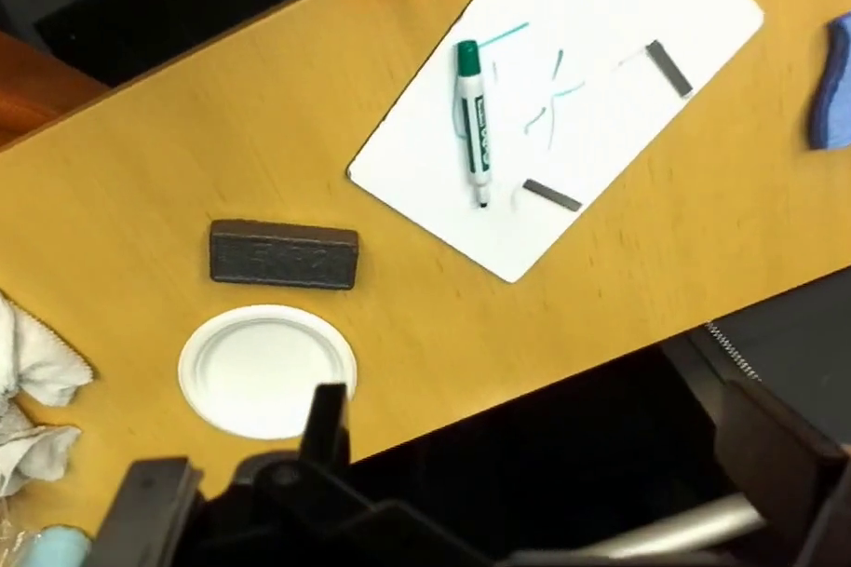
If this photo were printed and then turned round through a full circle, which side would the black eraser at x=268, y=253 be on, left or right? Answer in JSON.
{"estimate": "left"}

To hold on to the black eraser for as long as possible while panning, which way should the camera go, left or right? Answer in JSON.
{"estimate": "left"}

